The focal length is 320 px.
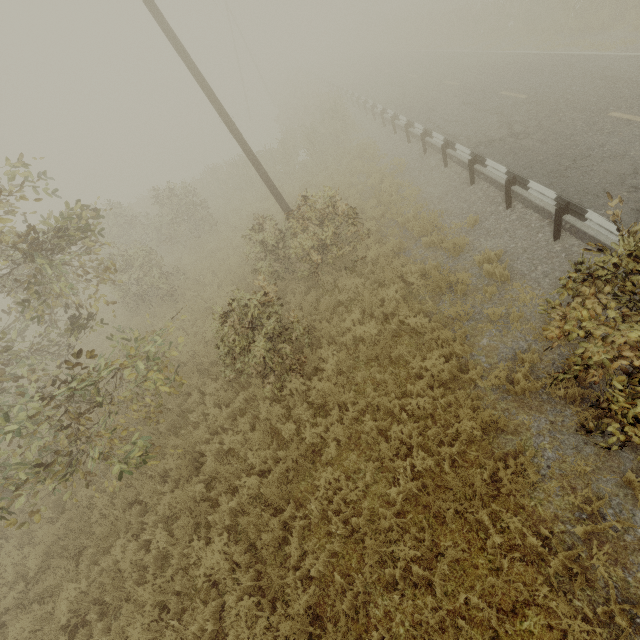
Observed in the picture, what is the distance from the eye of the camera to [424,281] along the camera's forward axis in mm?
7809

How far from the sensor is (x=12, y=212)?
5699mm

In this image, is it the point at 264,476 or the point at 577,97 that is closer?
the point at 264,476

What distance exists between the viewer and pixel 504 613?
159 inches

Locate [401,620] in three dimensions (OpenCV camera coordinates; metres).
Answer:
(1.11, 4.09, 4.36)

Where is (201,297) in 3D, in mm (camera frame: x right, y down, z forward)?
(-4562, -866, 12320)

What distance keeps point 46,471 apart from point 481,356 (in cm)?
850

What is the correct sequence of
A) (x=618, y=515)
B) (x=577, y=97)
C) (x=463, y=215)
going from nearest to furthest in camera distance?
(x=618, y=515) < (x=463, y=215) < (x=577, y=97)

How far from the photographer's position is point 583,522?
420 cm

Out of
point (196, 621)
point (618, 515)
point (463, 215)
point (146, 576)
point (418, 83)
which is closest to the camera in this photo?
point (618, 515)

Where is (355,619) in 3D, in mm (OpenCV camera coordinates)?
(506, 4267, 4559)

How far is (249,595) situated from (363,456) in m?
2.91

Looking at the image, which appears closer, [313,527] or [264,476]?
[313,527]

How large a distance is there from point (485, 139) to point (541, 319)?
881cm

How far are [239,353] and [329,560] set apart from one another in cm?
433

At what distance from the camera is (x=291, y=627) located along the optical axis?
436 cm

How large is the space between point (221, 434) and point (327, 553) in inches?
147

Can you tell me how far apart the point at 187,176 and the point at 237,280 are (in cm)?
3153

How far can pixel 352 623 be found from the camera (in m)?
4.39

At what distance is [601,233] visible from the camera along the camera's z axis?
693 centimetres

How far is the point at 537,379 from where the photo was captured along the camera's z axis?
18.3 feet

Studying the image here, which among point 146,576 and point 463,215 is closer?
point 146,576

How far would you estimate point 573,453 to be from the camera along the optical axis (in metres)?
4.69
